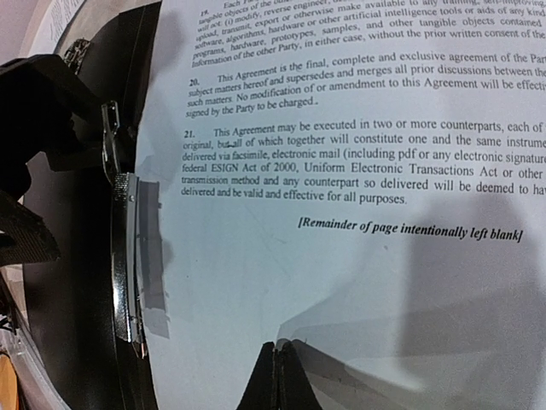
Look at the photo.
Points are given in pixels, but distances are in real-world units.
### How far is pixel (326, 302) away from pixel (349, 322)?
0.4 inches

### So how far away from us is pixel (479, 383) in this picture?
2.5 inches

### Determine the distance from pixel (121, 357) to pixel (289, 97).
6.5 inches

